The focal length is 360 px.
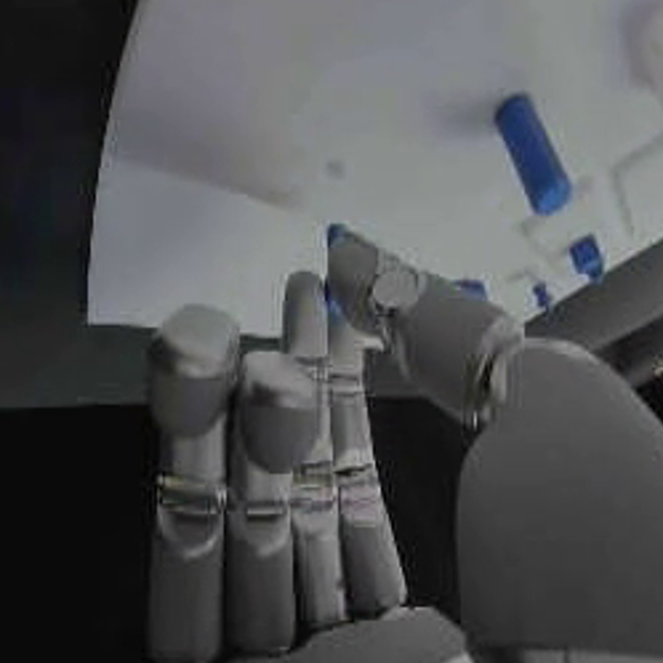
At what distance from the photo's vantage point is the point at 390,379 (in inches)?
16.03

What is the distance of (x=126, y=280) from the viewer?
0.174m

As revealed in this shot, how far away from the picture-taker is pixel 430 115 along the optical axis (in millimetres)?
134

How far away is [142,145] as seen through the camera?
114 mm

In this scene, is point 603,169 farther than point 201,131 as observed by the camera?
Yes

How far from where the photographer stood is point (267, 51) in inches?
3.97

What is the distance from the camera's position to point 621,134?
14.3 centimetres

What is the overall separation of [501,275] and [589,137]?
0.411 ft

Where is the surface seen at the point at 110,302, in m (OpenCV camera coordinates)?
(-0.123, -0.016, 0.184)

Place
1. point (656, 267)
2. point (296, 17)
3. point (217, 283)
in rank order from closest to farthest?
point (296, 17)
point (217, 283)
point (656, 267)

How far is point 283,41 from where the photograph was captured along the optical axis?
0.099m

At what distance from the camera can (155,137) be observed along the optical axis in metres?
0.114

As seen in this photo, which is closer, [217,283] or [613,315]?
[217,283]

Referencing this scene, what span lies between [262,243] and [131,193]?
0.066 meters

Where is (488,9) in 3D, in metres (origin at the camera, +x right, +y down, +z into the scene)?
(0.047, -0.089, 0.097)

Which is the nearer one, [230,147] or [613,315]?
[230,147]

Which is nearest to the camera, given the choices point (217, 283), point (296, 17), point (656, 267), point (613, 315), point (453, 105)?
point (296, 17)

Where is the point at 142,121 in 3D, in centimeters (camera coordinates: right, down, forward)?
(-6.3, -5.6, 10.7)

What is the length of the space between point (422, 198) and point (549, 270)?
0.169m

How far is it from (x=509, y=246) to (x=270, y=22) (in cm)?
19.5

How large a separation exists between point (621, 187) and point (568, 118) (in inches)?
3.34

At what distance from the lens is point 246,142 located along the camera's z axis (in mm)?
126

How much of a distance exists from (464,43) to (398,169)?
5.5cm
